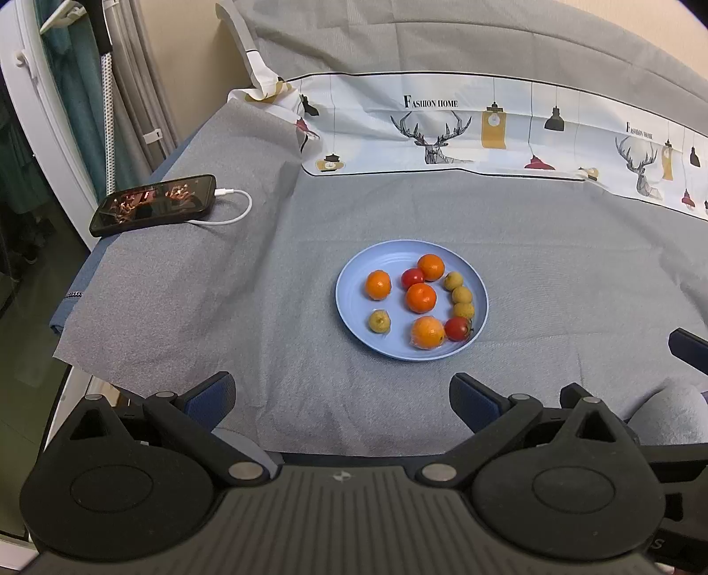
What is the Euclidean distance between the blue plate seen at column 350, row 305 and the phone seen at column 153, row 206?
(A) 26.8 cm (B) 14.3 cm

(A) 26.8 cm

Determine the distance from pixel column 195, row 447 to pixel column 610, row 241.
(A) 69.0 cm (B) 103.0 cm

(A) 69.0 cm

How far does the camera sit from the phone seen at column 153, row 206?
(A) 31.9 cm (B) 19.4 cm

(A) 31.9 cm

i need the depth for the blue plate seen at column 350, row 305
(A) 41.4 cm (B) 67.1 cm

(A) 41.4 cm

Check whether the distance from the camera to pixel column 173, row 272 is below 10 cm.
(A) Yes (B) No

(B) No

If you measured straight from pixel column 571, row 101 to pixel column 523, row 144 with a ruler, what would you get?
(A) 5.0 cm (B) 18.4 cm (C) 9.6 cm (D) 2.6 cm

(B) 18.4 cm

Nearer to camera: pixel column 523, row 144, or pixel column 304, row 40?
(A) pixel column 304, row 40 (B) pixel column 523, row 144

(A) pixel column 304, row 40

